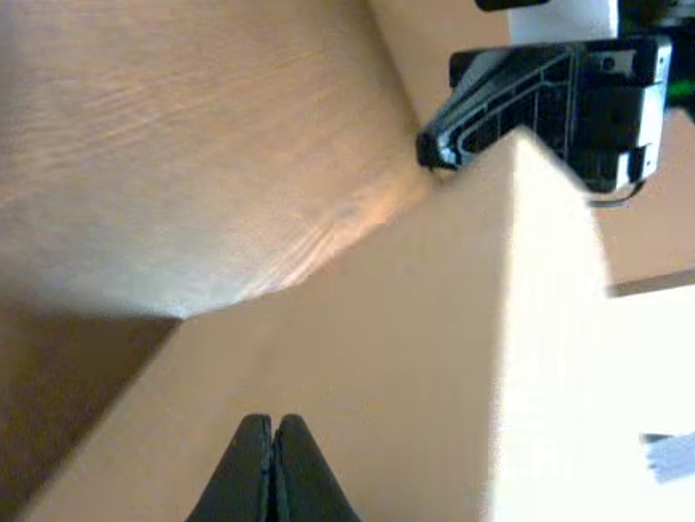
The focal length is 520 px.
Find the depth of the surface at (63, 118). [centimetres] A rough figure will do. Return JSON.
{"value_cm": 30}
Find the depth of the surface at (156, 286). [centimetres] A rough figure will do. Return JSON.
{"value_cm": 33}
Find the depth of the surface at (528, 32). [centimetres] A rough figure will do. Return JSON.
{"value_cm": 27}
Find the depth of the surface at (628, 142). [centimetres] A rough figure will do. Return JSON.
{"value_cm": 25}
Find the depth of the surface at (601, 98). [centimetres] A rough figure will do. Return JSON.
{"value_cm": 26}
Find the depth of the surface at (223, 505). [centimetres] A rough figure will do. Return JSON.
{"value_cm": 6}
